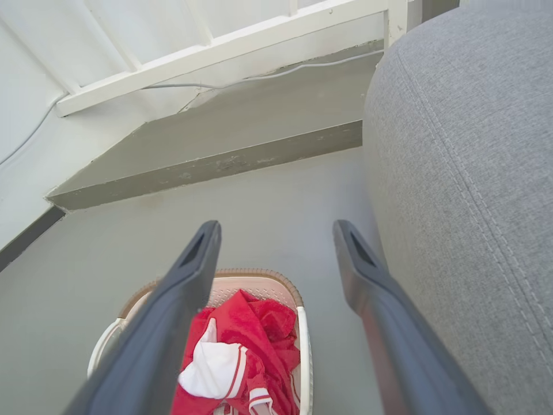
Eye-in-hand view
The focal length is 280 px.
Operator: Report the depth value at point (185, 178).
Robot: approx. 73.8 centimetres
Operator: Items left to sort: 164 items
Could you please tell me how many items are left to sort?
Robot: 164 items
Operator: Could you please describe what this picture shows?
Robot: A gripper's two dark fingers point down toward a basket of red and white fabric on a grey floor, beside a grey upholstered piece of furniture and a white railing.
Operator: Tell me if the laundry basket at (266, 282) is beyond 60 centimetres from the camera. Reply YES or NO.
Robot: NO
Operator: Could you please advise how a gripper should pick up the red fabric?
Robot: Pinch a raised fold and lift gently.
